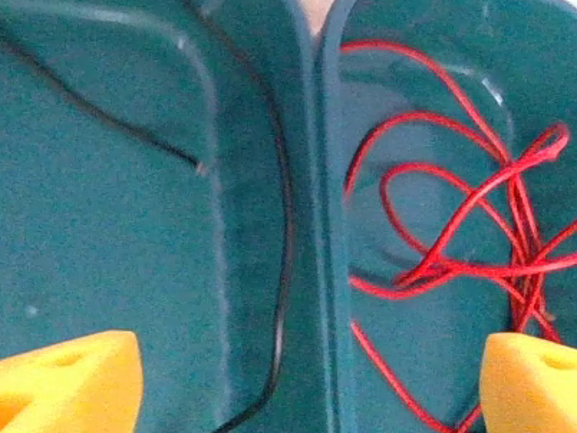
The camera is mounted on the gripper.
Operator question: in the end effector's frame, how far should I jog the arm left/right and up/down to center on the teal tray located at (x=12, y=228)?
4.0 in to the left, 1.7 in down
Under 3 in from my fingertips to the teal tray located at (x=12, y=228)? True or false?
false
